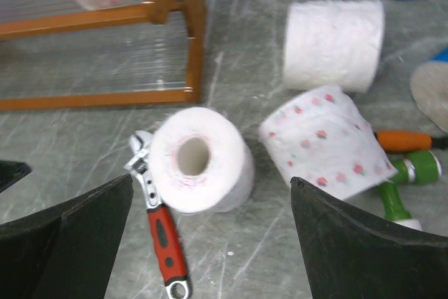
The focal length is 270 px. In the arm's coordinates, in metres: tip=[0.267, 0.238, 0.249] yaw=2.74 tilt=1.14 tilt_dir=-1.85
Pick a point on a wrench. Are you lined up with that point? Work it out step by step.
Wrench: pixel (167, 248)
Spot straight below the gripper: (262, 203)
Error right in the image ≈ -0.131 m
Error up in the image ≈ -0.060 m
Image right, in the arm's axes = (cos(yaw), sin(yaw)) = (cos(2.74), sin(2.74)) = (-0.920, 0.391)
Image up, in the arm's axes = (-sin(yaw), cos(yaw)) = (-0.391, -0.920)
Move = error right × image right + error up × image up = -0.131 × (-0.920, 0.391) + (-0.060) × (-0.391, -0.920) = (0.144, 0.004) m
Target = tip + move = (0.267, 0.238) + (0.144, 0.004) = (0.411, 0.242) m
Length of the move = √(0.144² + 0.004²) = 0.144 m
Lined up (within 0.02 m)? 0.144 ≥ 0.02, so no
